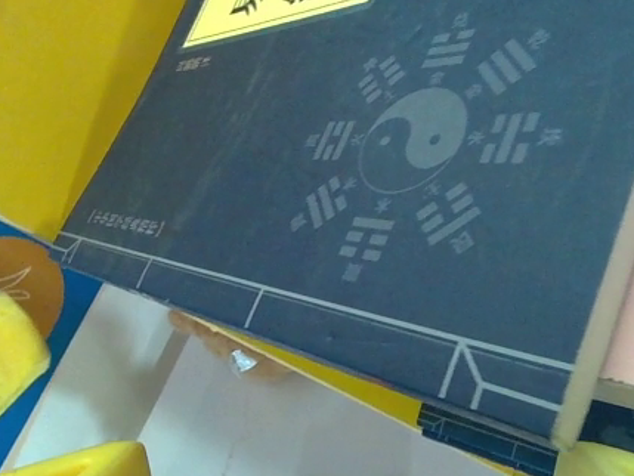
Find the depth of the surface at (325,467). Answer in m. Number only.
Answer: 0.593
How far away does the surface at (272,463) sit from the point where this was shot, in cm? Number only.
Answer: 64.2
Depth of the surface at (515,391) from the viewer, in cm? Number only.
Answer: 7.5
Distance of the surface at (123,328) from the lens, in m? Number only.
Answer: 0.865
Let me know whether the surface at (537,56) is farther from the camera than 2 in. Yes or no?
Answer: yes
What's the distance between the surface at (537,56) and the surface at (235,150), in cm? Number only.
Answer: 8.0
